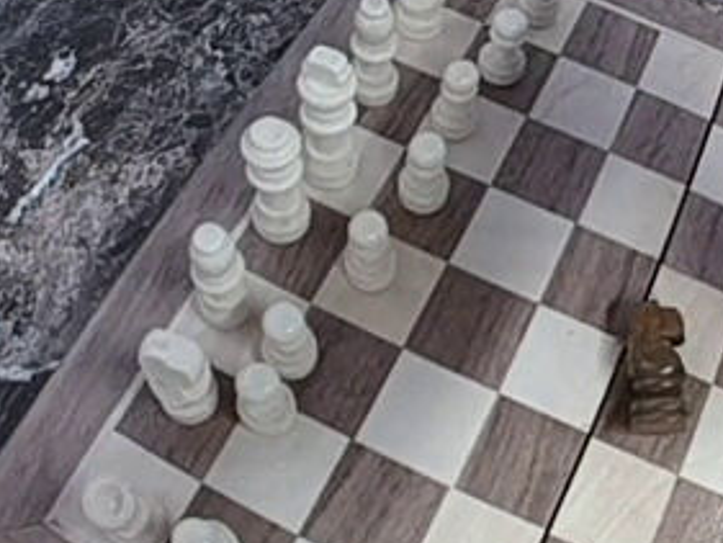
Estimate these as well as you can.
Operator: Along the viewing direction, how far away is pixel (616, 6)?
A: 31 cm
B: 47 cm
C: 20 cm
D: 72 cm
Robot: A
Operator: Pixel (310, 163) is how far from the camera?
A: 204 cm
B: 53 cm
C: 104 cm
D: 27 cm
Robot: D
Operator: Can you tell how far pixel (549, 155) is from the camera?
A: 85 cm
B: 148 cm
C: 28 cm
D: 49 cm
Robot: C
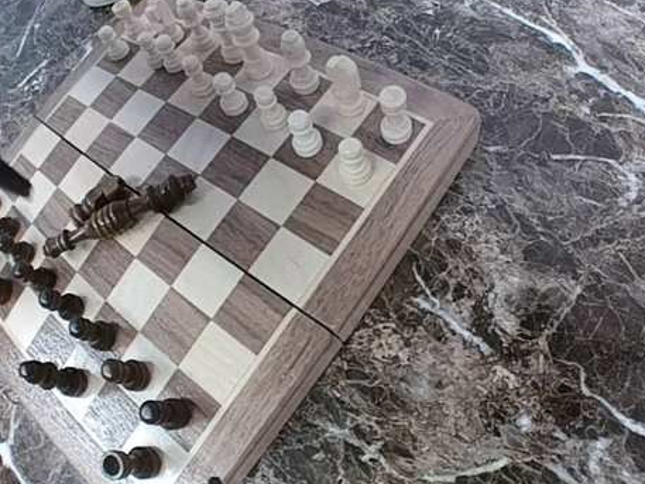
Operator: Along the viewing direction, how far away is pixel (570, 311)?
A: 36 cm
B: 58 cm
C: 14 cm
D: 22 cm
Robot: D
Operator: Pixel (243, 467) is how far from the camera?
A: 11 cm
B: 21 cm
C: 71 cm
D: 38 cm
Robot: B
Operator: Can you tell how far pixel (568, 96) is from the camera?
A: 45 cm
B: 27 cm
Robot: B
